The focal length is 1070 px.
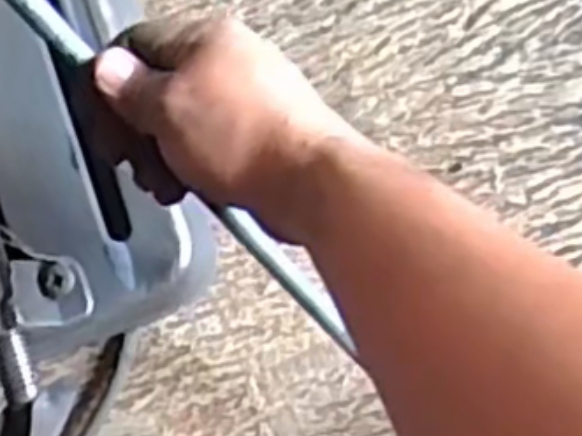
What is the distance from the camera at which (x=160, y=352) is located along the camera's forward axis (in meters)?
0.602

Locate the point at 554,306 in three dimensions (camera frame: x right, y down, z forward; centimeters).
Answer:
(7.1, 2.4, 28.7)

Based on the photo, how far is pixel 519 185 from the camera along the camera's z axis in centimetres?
60.2

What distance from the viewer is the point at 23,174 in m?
0.550

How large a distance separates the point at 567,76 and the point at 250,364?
244 millimetres

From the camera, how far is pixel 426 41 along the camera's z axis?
2.014ft

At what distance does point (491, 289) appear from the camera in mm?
303

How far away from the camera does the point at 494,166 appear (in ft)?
1.982

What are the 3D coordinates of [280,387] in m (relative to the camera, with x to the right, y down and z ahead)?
(-0.005, 0.094, 0.598)

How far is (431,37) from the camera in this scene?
0.614 m

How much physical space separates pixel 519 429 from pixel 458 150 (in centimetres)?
34.4

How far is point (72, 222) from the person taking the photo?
0.543 m

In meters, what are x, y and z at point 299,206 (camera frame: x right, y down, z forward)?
(0.003, -0.004, 0.382)

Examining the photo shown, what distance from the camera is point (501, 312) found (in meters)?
0.296
